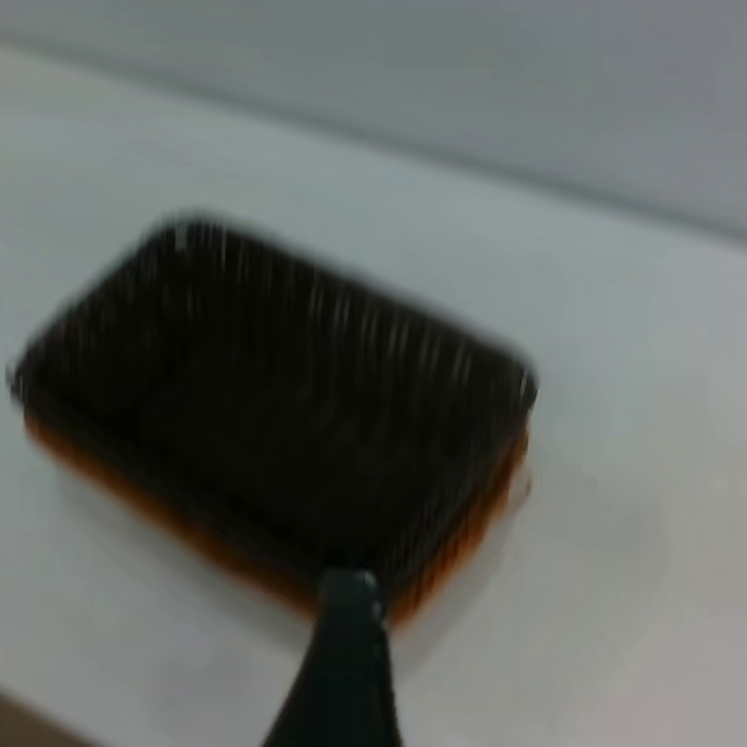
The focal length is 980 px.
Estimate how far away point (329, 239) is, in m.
0.825
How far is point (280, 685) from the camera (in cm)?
61.8
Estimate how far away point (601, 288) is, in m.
0.764
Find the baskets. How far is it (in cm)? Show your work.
Pixel: (279, 441)
Edge pixels: (62, 310), (481, 513)
Span in pixels = sqrt((481 - 62)**2 + (513 - 310)**2) = 466 px
Physical span ~ 29.8 cm
Depth = focal length * physical span / span in pixels = 980 * 29.8 / 466 = 62.7 cm
